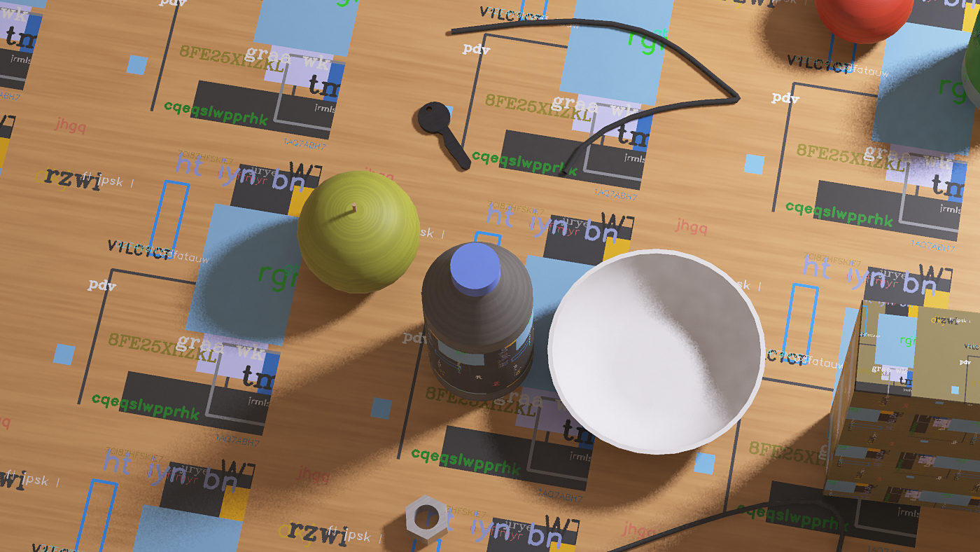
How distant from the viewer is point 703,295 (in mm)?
1858

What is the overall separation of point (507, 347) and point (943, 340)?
0.28 m

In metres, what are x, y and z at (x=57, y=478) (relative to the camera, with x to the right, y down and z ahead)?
(-0.278, 0.130, 1.842)

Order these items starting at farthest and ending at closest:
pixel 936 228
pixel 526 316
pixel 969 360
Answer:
pixel 936 228
pixel 526 316
pixel 969 360

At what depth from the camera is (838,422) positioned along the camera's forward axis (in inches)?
68.53

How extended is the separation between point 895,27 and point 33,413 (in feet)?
2.04

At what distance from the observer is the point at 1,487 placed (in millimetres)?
1841

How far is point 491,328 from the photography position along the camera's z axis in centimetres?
174.9

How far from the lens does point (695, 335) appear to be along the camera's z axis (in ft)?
6.11

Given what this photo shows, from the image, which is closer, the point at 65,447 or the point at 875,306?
the point at 875,306

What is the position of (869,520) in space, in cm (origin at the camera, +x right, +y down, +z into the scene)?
(24.1, 15.5, 182.0)

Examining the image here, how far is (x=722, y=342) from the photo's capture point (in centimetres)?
185.5

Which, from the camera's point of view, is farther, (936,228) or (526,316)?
(936,228)

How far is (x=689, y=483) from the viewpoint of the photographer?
1.83 metres

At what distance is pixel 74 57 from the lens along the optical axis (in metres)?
1.95

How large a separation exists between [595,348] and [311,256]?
19.4 centimetres

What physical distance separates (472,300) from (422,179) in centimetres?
19.6
